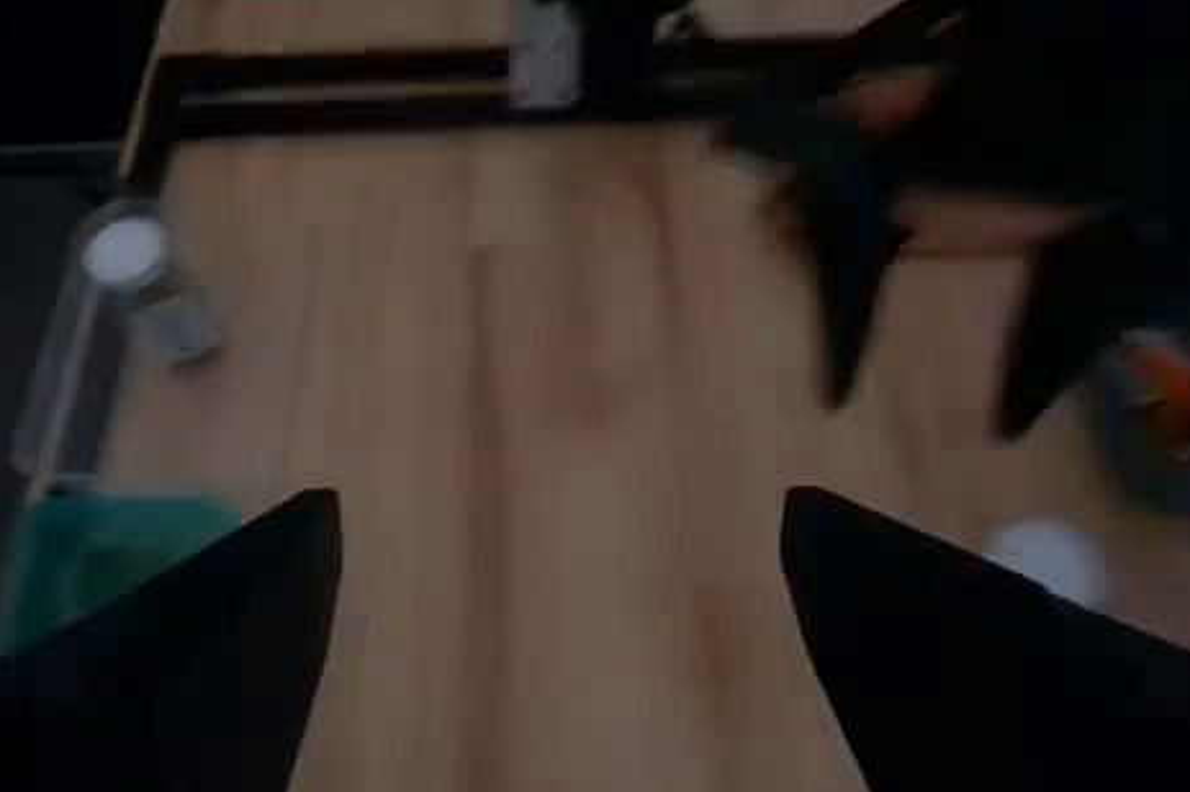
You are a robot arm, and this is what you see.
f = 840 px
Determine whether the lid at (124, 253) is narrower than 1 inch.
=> no
